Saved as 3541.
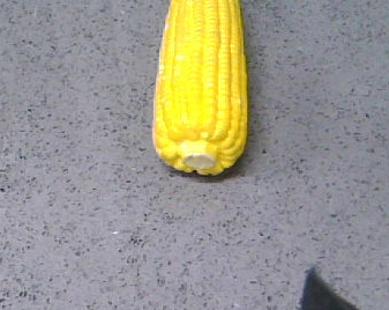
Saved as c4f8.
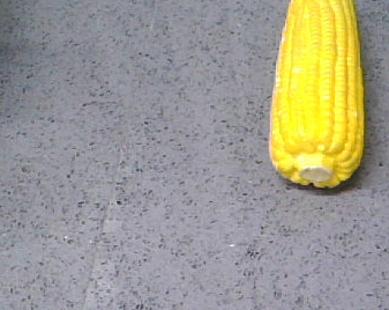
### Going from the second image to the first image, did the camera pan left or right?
Right

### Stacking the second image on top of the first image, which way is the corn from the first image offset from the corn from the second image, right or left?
Left

